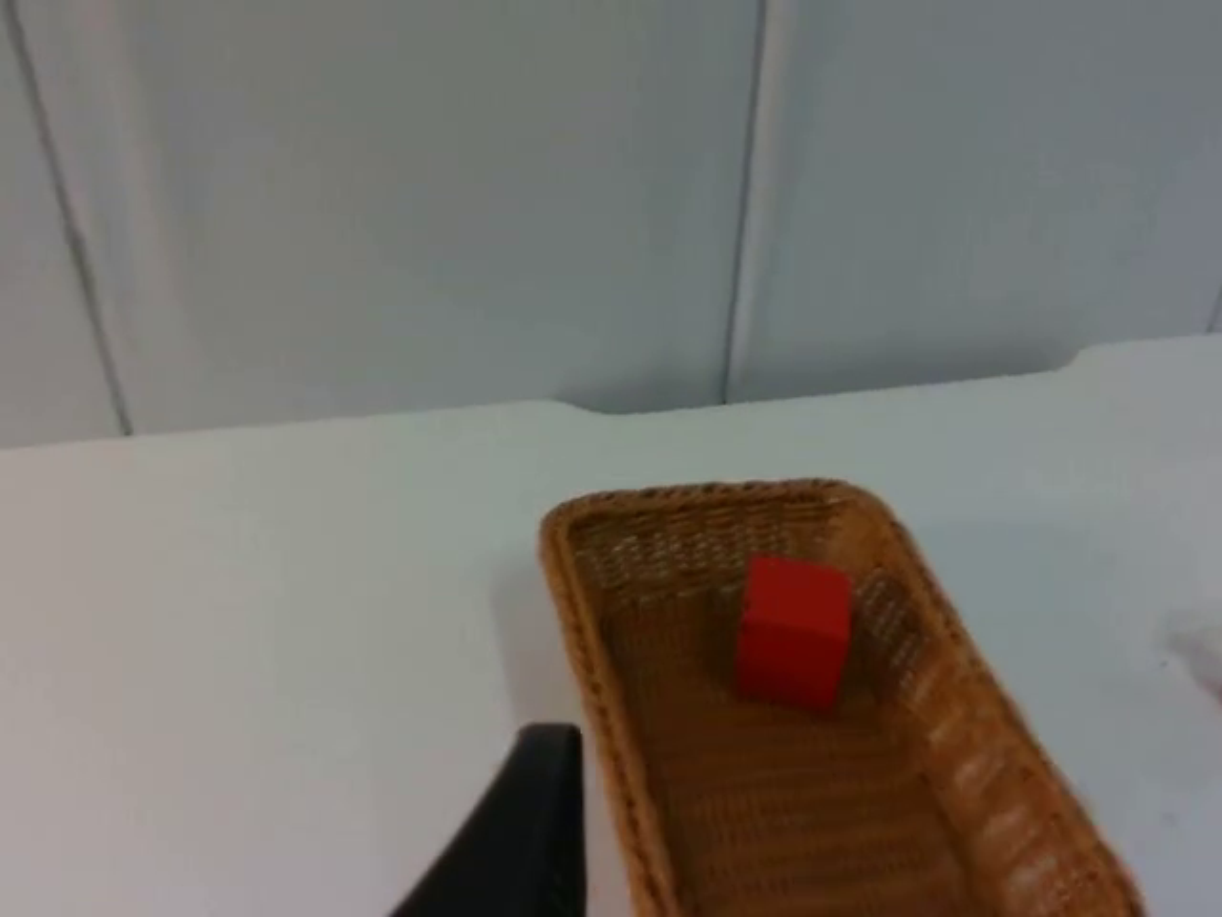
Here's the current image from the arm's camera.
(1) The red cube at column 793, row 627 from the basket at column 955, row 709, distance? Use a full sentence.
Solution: As the crow flies, the red cube at column 793, row 627 to the basket at column 955, row 709 is 3.2 inches.
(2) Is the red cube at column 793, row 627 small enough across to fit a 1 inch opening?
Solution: No
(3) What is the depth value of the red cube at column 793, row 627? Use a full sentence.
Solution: The camera sees the red cube at column 793, row 627 at a depth of 21.2 inches.
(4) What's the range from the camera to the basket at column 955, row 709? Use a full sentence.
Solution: The camera is separated from the basket at column 955, row 709 by 21.1 inches.
